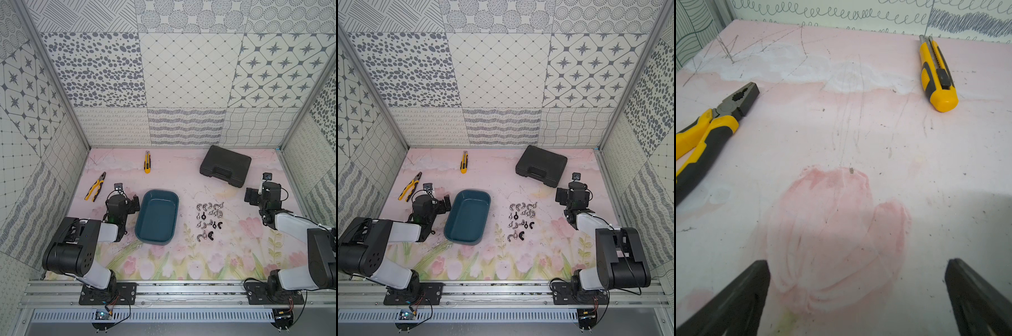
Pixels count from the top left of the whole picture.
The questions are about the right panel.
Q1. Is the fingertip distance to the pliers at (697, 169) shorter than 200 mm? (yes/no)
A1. yes

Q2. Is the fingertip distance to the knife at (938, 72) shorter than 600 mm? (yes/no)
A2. yes

